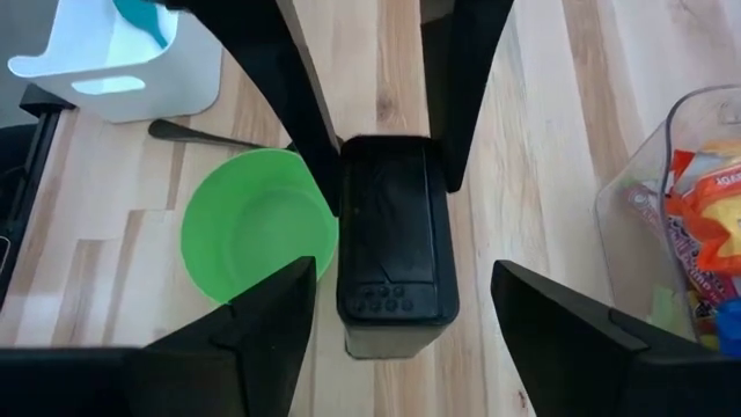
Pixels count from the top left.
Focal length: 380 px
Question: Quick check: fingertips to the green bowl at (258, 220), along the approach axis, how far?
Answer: 7.6 in

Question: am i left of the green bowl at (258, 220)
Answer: no

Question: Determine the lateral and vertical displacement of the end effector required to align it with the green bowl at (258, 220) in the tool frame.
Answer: left by 4.1 in and down by 2.5 in

